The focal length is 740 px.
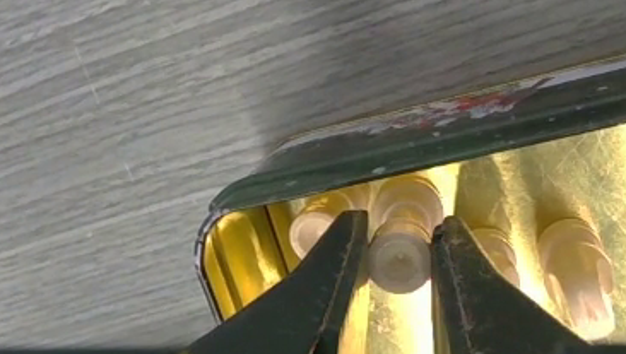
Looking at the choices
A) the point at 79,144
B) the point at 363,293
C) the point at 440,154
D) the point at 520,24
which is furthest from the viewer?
the point at 79,144

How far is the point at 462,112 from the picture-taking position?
0.516 feet

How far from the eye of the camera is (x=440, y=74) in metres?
0.189

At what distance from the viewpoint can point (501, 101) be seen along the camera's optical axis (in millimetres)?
157

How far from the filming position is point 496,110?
15.1cm

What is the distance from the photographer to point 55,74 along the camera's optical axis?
212mm

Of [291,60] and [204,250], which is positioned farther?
[291,60]

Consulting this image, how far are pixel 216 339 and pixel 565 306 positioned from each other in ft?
0.330

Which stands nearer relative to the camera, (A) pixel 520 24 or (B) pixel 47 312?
(A) pixel 520 24

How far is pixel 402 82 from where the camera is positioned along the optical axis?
7.55 inches

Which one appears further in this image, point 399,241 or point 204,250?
point 204,250

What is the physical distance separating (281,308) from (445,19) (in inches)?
4.41

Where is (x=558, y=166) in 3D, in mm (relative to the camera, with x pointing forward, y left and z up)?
(186, -64, 3)

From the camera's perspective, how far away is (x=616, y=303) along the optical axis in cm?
19.5

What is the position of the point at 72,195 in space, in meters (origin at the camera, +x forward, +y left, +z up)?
(0.222, 0.067, -0.005)

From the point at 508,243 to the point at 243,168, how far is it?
0.075 m

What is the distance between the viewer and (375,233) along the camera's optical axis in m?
0.138

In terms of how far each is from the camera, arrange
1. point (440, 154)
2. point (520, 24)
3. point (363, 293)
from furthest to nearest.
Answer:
1. point (520, 24)
2. point (440, 154)
3. point (363, 293)

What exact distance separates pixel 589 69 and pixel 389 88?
51mm

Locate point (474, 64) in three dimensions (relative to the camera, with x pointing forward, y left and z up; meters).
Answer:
(0.186, -0.042, 0.029)

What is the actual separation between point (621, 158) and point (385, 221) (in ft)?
0.255

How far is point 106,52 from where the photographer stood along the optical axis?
206 mm

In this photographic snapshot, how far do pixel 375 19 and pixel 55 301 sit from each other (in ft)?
0.421
